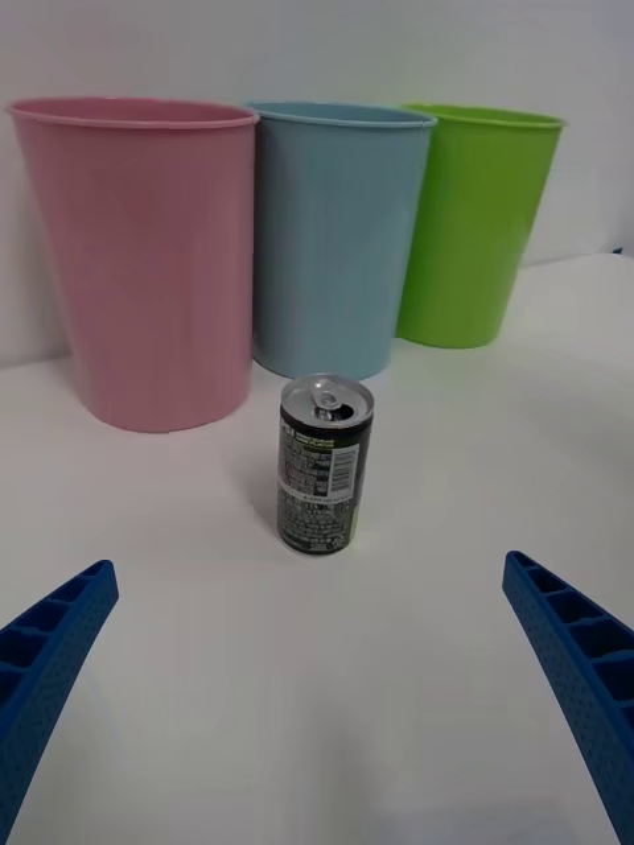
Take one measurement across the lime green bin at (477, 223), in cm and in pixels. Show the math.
True size ~ 26.3 cm
Edge pixels: (471, 348), (483, 109)
Size in the image = sqrt((483 - 471)**2 + (348 - 109)**2) = 239 px
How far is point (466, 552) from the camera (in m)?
0.335
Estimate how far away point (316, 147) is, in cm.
38.0
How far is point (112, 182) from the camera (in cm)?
31.3
